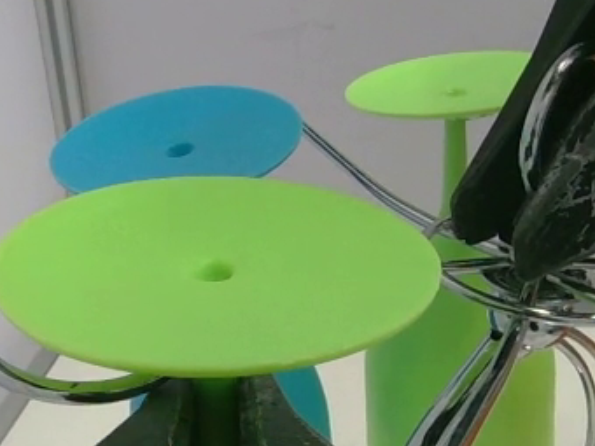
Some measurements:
What distance is there between the spot at pixel column 168, row 382 and the spot at pixel column 413, row 174? (Unit: millimetres) Just the number.
651
Is the spot at pixel column 340, row 214 further back in the scene than the spot at pixel column 242, row 282? Yes or no?
yes
Which one is closer up, the spot at pixel column 32, row 434 or the spot at pixel column 287, row 429?
spot at pixel column 287, row 429
What distance is the spot at pixel column 413, row 174 from the camera at? (Unit: millimetres) Just the number.
747
What's the depth of the spot at pixel column 168, row 382 in this frame? (Unit: millimetres) Just the number.
117
